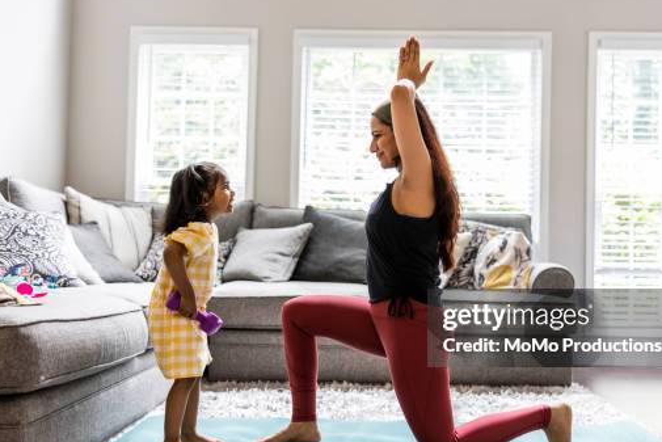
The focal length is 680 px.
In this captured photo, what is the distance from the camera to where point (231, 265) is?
408cm

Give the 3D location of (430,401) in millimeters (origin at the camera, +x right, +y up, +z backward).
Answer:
(294, -535, -1995)

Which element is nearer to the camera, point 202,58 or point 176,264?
point 176,264

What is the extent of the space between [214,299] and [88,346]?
136cm

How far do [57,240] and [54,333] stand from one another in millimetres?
1524

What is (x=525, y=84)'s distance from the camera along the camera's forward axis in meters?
4.80

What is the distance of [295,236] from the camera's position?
420 centimetres

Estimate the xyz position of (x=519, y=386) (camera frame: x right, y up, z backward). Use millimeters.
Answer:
(952, -833, -3391)

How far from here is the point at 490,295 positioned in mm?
3468

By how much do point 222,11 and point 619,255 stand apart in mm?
3290

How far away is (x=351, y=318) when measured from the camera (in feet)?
7.32

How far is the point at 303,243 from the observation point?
421 centimetres

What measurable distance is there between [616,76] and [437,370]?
3507 mm

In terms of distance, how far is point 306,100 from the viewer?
4924 millimetres

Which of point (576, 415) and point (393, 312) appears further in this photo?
point (576, 415)

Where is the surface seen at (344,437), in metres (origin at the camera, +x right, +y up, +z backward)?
(0.05, -0.77, -2.41)

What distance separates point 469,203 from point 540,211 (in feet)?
1.62

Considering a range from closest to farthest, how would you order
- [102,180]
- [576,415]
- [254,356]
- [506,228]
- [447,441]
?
[447,441] < [576,415] < [254,356] < [506,228] < [102,180]

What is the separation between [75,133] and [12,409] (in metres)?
3.50

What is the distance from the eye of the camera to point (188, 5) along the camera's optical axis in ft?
16.3

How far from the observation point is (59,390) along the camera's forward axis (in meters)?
2.03

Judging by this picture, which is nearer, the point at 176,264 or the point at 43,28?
the point at 176,264

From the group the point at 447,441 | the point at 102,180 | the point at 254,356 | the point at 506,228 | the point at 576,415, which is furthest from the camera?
the point at 102,180
